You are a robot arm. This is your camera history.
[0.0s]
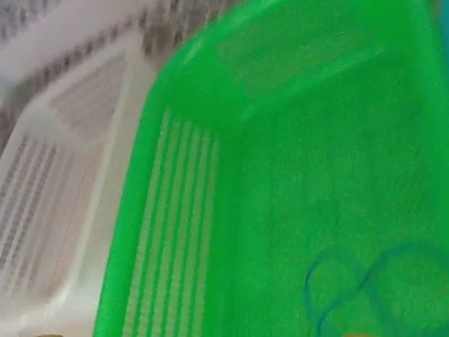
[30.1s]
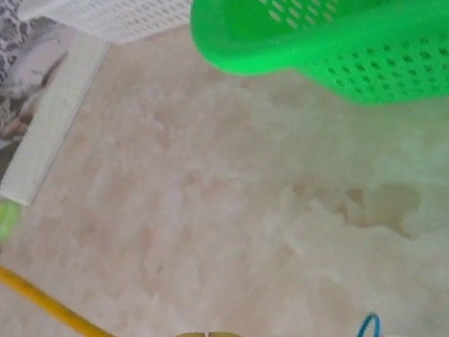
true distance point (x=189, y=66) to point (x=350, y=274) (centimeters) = 25
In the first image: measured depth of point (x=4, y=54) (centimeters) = 75
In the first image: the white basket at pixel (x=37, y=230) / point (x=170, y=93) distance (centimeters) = 30
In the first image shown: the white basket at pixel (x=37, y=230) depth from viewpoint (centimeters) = 65
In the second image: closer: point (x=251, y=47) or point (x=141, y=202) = point (x=251, y=47)
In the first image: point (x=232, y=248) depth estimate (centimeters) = 44
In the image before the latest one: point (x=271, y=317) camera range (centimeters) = 38
